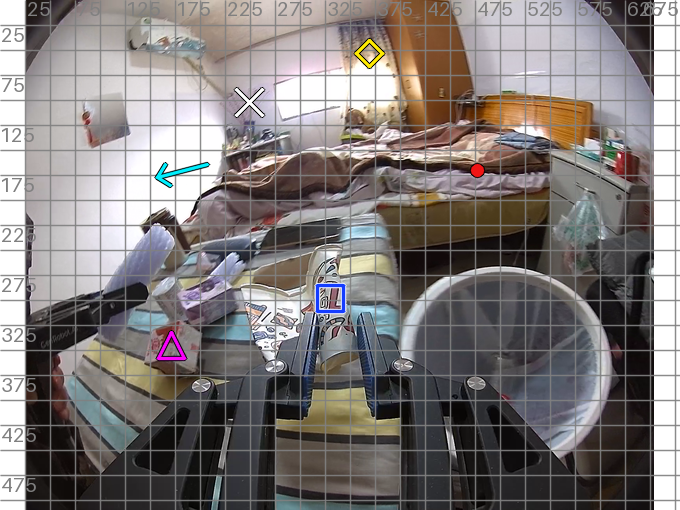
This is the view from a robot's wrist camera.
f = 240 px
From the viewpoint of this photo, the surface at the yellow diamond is 1.98 metres away.
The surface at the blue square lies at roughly 0.13 metres from the camera.
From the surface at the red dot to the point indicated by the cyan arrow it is 2.05 metres.
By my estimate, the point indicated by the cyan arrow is 1.43 metres from the camera.
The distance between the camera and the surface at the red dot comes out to 0.79 metres.
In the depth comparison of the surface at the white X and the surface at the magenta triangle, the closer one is the surface at the magenta triangle.
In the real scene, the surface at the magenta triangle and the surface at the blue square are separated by 0.20 metres, point to point.
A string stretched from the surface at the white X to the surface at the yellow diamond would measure 1.56 metres.
